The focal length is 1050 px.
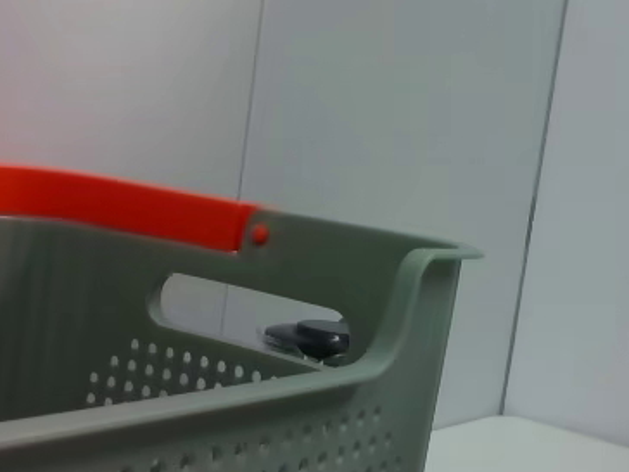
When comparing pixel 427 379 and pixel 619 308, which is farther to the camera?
pixel 619 308

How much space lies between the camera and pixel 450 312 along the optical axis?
1.203ft

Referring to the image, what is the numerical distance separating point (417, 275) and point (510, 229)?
0.612 m

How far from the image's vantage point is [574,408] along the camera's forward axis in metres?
0.924

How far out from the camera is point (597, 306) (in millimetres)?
913

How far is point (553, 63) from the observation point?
0.931 metres

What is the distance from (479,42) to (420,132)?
0.332 feet

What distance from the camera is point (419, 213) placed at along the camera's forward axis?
0.800 m

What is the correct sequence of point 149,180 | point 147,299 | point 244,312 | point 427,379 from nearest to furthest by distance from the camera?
point 427,379 < point 147,299 < point 149,180 < point 244,312

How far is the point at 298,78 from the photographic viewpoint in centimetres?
66.8

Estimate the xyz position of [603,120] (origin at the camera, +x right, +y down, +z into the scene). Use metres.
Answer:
(0.253, -0.102, 0.911)

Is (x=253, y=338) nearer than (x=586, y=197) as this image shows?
Yes

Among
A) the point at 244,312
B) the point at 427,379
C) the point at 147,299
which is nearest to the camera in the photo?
the point at 427,379

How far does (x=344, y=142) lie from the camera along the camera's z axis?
71.4cm

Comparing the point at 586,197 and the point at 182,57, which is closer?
the point at 182,57

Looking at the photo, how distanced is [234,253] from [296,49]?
0.233 meters

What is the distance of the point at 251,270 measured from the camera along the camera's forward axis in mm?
462

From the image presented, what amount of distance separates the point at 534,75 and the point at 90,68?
0.478 metres

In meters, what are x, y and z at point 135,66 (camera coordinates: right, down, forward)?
(-0.094, -0.089, 0.567)

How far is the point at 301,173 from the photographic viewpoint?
0.684m

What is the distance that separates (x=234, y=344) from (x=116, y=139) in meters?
0.152

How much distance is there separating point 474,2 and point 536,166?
0.188m

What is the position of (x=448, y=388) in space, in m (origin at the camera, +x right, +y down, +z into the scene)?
(0.112, 0.128, 0.875)
